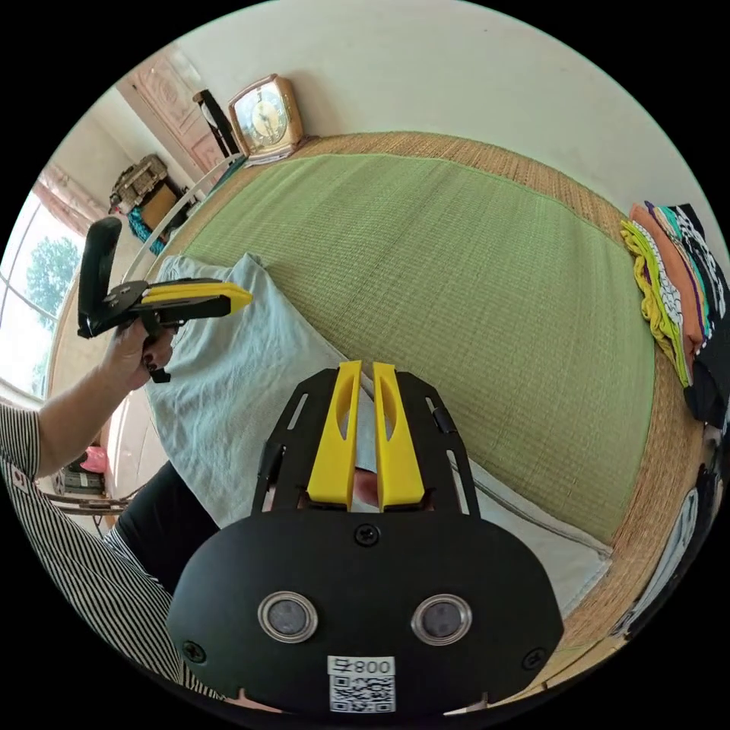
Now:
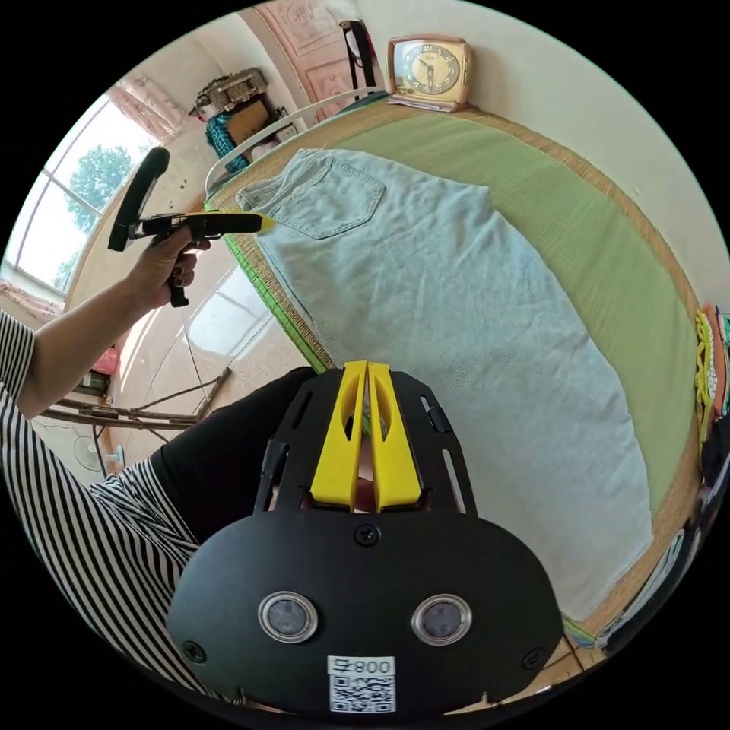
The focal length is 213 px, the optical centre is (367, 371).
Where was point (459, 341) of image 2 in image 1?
[223, 417]
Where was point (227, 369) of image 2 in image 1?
hidden
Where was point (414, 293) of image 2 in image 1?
[205, 384]
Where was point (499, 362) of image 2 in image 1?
[247, 426]
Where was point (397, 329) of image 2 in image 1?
[197, 416]
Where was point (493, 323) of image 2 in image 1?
[243, 393]
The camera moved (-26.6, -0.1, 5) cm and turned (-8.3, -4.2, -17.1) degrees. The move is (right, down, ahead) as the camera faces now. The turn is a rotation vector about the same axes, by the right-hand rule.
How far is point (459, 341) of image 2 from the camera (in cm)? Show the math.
Match in image 1: (223, 417)
Lens distortion: too large to triangulate
Estimated depth ≈ 20.2 cm
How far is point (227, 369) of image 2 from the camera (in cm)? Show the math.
Match in image 1: hidden, so can't triangulate
Estimated depth ≈ 92.1 cm
